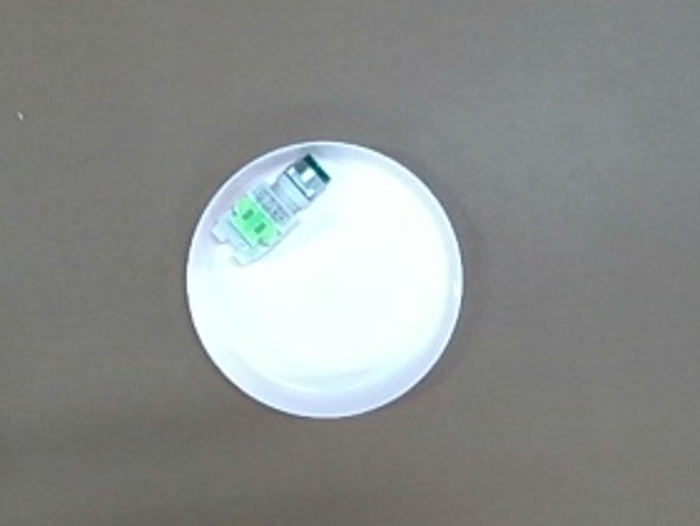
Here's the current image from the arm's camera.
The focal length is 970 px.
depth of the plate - 26.1 inches
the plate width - 7.3 inches
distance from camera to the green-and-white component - 25.0 inches
